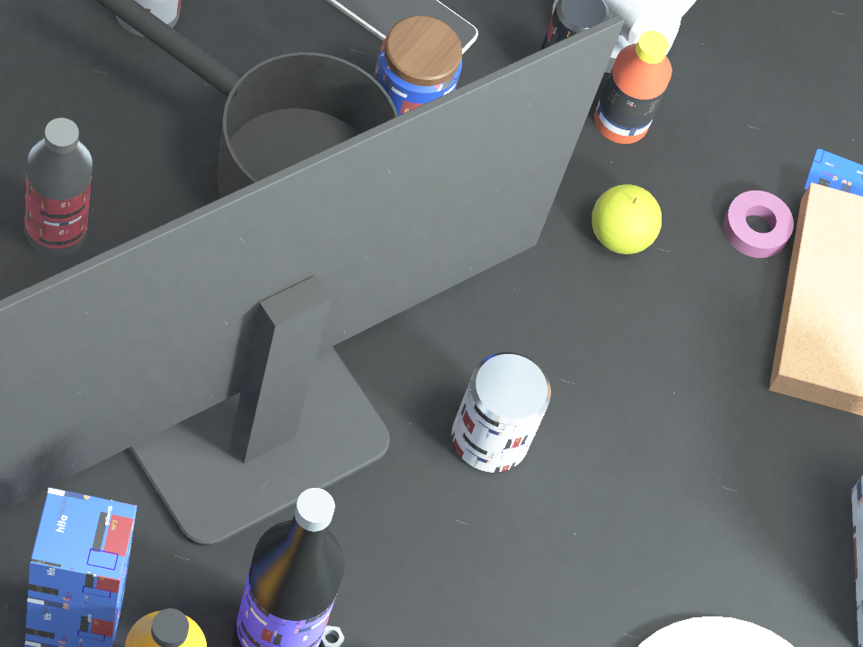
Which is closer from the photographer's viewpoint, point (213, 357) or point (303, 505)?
point (303, 505)

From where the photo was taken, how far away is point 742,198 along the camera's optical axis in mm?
2543

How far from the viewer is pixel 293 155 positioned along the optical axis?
2.50 meters

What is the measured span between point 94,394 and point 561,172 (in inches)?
18.56

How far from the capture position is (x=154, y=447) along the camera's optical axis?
2.32 metres

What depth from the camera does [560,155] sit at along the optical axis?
2.22 meters

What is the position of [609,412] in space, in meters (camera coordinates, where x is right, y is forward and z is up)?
(0.169, 2.425, -0.085)

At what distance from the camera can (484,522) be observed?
2.35 meters

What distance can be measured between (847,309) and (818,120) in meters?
0.24

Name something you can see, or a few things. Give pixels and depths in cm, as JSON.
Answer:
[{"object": "nut", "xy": [334, 632], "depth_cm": 226.8}, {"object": "bottle", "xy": [57, 190], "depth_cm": 230.4}]

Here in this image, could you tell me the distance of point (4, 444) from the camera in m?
2.05

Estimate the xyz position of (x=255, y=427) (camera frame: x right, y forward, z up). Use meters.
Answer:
(-0.157, 2.265, -0.092)

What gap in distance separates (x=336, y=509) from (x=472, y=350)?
217 mm

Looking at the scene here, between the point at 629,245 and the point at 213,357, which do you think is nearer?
the point at 213,357

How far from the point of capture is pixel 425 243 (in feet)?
7.24

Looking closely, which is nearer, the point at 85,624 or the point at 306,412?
the point at 85,624

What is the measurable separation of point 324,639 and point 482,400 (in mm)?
256

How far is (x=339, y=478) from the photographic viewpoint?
2338mm
